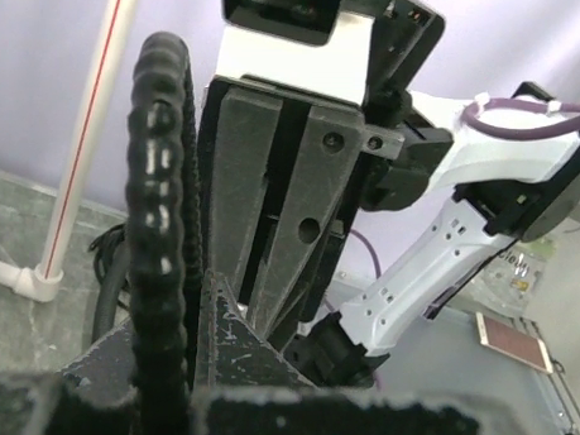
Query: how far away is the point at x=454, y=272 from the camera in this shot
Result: 576 millimeters
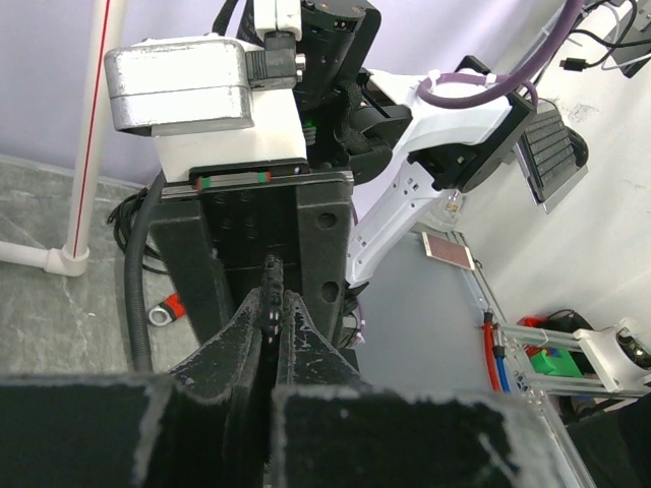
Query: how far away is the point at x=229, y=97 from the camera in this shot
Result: 128 millimeters
